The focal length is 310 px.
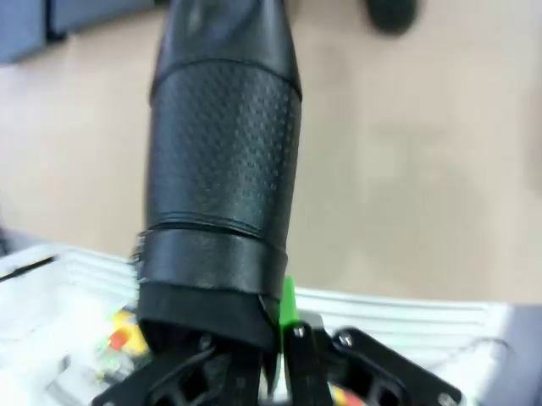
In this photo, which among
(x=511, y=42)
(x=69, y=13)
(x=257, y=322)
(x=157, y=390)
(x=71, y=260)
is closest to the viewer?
(x=157, y=390)

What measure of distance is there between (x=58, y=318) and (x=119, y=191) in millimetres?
419

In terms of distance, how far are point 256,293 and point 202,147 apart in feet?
0.180

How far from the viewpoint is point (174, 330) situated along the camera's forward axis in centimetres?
9.9

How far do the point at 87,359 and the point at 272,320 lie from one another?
72.6 cm

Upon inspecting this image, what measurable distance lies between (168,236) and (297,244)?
0.285 metres

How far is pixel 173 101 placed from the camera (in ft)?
0.363

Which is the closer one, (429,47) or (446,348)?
(429,47)

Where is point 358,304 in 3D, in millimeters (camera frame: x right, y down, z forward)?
(157, 172, 512)

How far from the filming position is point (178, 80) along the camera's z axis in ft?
0.362

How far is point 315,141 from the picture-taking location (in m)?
0.351

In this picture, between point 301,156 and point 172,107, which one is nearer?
point 172,107

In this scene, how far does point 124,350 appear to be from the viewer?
25.23 inches

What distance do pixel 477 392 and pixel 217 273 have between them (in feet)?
2.289

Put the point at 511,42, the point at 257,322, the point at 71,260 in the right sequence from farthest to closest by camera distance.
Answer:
the point at 71,260 > the point at 511,42 > the point at 257,322

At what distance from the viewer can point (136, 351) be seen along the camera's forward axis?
0.596m

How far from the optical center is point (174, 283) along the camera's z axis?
0.098 metres

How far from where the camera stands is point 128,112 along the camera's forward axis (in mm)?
406

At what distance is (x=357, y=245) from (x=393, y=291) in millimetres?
78

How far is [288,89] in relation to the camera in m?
0.119

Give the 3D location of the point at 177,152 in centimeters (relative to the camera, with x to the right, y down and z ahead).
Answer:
(-3.4, -2.0, 10.8)

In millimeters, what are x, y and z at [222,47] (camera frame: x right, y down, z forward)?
(-19, -63, 109)

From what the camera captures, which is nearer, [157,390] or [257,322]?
[157,390]
